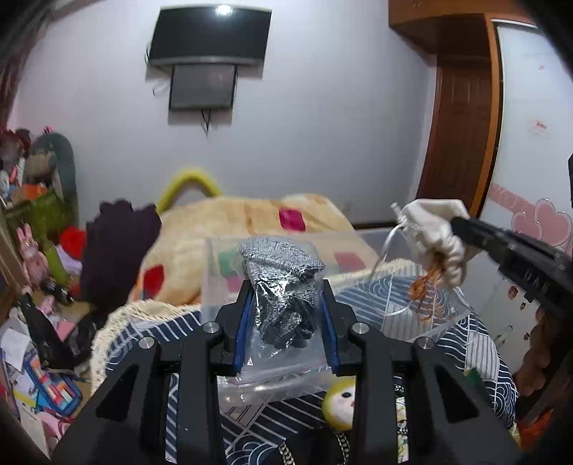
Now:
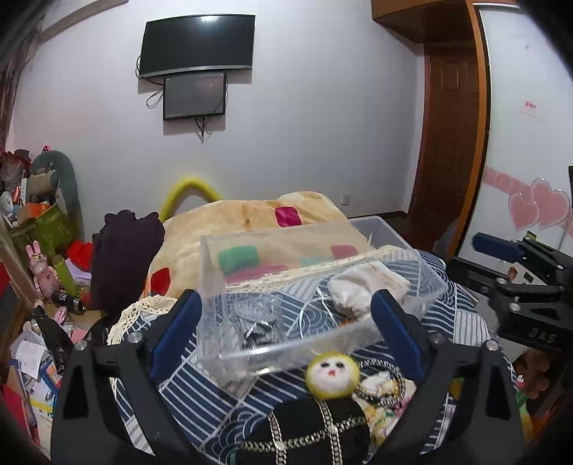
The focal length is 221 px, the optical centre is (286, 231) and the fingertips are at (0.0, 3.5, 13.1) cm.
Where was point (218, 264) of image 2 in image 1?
[219, 266]
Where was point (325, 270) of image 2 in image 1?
[338, 283]
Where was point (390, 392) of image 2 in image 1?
[405, 418]
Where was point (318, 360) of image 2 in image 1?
[339, 389]
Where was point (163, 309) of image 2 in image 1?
[157, 316]
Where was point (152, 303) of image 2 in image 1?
[144, 308]
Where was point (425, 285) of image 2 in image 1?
[444, 306]
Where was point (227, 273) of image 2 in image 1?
[227, 277]
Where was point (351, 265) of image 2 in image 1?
[364, 279]
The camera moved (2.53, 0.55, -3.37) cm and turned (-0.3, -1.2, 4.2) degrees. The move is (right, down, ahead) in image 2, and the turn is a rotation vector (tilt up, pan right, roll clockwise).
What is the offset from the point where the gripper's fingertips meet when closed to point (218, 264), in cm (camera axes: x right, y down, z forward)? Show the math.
Same point in image 1: (219, 266)
Lens distortion: small
Without the rotation = (219, 266) rotated by (0.3, 1.2, -4.2) degrees = (227, 269)
Disparity in x = 227 − 218 = 9 px, too small to triangulate
Depth by eye ≈ 28.2 cm
Right of the camera ≈ -9.1 cm
Down from the camera ≈ 4.4 cm
From the fingertips = (right, down, depth) − fingertips = (-9.1, 4.4, 28.2) − (0.0, 3.5, 13.1) = (-9.1, 0.9, 15.1) cm
If I closed now, would that point be between the fingertips? no
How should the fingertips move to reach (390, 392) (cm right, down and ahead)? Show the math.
Same point in image 1: (405, 418)
Lens distortion: too large to triangulate
Depth by eye ≈ 15.3 cm
Right of the camera ≈ 10.0 cm
Down from the camera ≈ 15.6 cm
From the fingertips = (right, down, depth) − fingertips = (10.0, 15.6, 15.3) − (0.0, 3.5, 13.1) = (10.0, 12.1, 2.2) cm
If I closed now, would that point be between the fingertips? no
